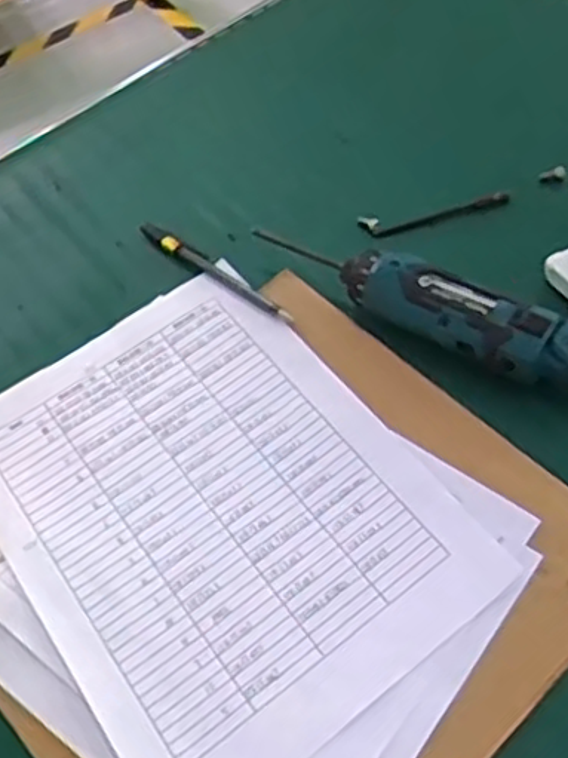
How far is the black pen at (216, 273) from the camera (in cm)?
59.9
